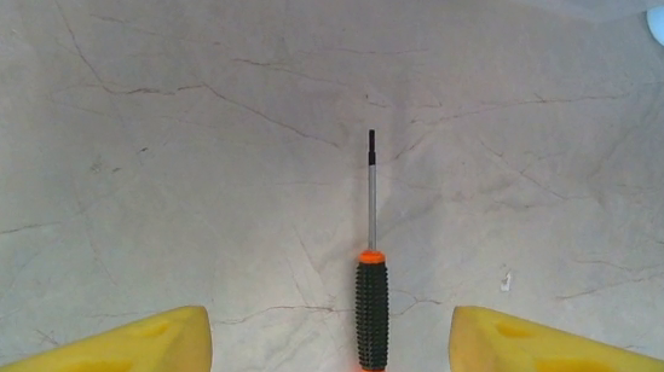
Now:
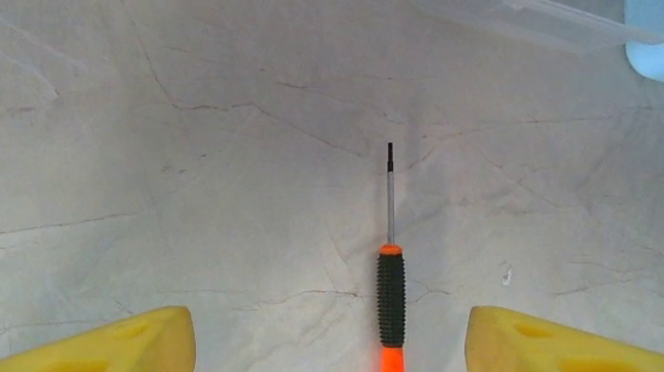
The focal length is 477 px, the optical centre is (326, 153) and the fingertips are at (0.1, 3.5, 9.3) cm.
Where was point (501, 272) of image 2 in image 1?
[499, 276]
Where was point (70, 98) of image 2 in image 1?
out of view
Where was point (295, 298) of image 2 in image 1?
[258, 317]
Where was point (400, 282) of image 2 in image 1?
[383, 294]
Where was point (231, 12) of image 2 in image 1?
out of view
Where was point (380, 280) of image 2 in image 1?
[359, 292]
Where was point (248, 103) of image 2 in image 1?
[199, 84]
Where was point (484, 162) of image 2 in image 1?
[482, 150]
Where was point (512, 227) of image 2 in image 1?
[513, 224]
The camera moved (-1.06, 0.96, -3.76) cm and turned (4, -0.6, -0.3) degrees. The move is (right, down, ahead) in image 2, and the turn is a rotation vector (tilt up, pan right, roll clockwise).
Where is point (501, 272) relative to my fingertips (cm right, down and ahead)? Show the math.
In image 1: (499, 276)
Lens distortion: small
With the camera's turn undone = (499, 276) rotated by (-4, 0.6, 0.3) degrees = (508, 314)
Parallax in y = 314 - 272 = 42 px
Pixels from centre = 314 - 153 = 161 px
Depth = (focal length · move down - pixels from centre · move ahead) / parallax = (477 · 0.96 - 161 · (-3.76)) / 42 = (457.92 - (-605.36)) / 42 = 1063.28 / 42 = 25.3 cm
Right of the camera = (x - centre x) · depth / focal length = (501 - 326) · 25.3 / 477 = 9.3 cm
Down from the camera = (y - centre y) · depth / focal length = (272 - 153) · 25.3 / 477 = 6.3 cm
Offset = (right, down, depth) - fingertips = (9.3, 6.3, 25.3) - (0.1, 3.5, 9.3) = (9.2, 2.8, 16.0) cm
Would the fingertips close on that exact spot? no
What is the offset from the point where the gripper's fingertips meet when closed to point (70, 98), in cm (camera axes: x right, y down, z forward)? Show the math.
In image 1: out of view, so can't triangulate
Depth ≈ 19.8 cm
Right of the camera ≈ -10.8 cm
Down from the camera ≈ -2.3 cm
Offset = (right, down, depth) - fingertips = (-10.8, -2.3, 19.8) - (0.1, 3.5, 9.3) = (-10.9, -5.8, 10.5) cm
Would the fingertips close on that exact spot? no
